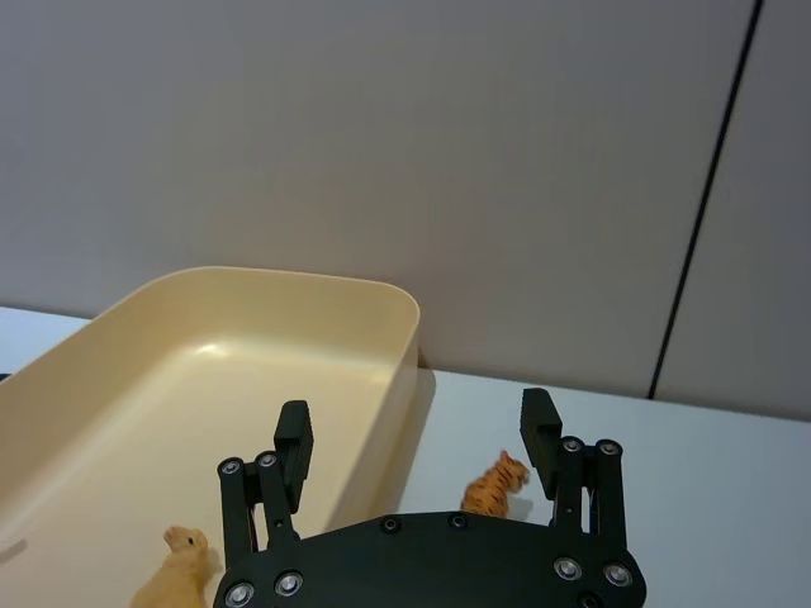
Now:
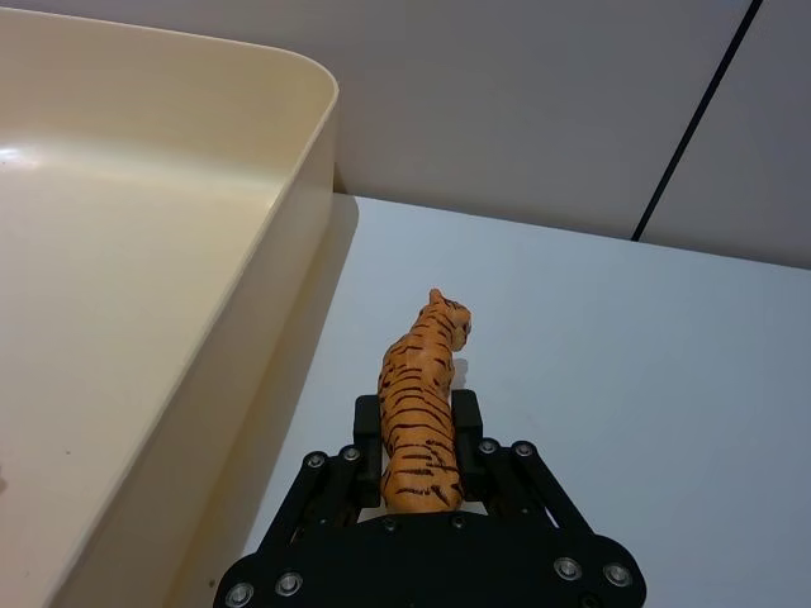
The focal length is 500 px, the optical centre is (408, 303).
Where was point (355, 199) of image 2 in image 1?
[433, 372]
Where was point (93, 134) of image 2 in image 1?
[263, 333]
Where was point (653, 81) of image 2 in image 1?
[637, 292]
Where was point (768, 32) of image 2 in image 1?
[708, 262]
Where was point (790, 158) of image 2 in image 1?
[755, 338]
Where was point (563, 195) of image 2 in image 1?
[588, 366]
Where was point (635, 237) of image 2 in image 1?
[650, 396]
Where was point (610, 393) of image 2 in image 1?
hidden
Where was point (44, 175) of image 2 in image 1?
[232, 361]
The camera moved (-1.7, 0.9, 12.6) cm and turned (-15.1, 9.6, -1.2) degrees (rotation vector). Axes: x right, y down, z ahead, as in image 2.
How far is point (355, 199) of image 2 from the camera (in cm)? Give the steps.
Same point in image 1: (433, 372)
Lens distortion: small
Corrected for the turn = (433, 372) rotated by (15.1, -9.6, 1.2) degrees = (348, 239)
Disparity in y = 239 - 199 = 40 px
Pixels from centre = 239 - 303 = -64 px
Depth = (focal length · move down - pixels from centre · move ahead) / disparity = (500 · 0.9 - (-64) · 12.6) / 40 = (450 - (-806.4)) / 40 = 1256.4 / 40 = 31.4 cm
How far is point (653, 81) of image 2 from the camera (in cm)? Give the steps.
Same point in image 1: (637, 292)
Lens distortion: small
Corrected for the turn = (637, 292) rotated by (15.1, -9.6, 1.2) degrees = (550, 165)
Disparity in x = 550 - 653 = -103 px
Pixels from centre = 550 - 408 = 142 px
Depth = (focal length · move right - pixels from centre · move ahead) / disparity = (500 · (-1.7) - 142 · 12.6) / (-103) = (-850 - 1789.2) / (-103) = -2639.2 / (-103) = 25.6 cm
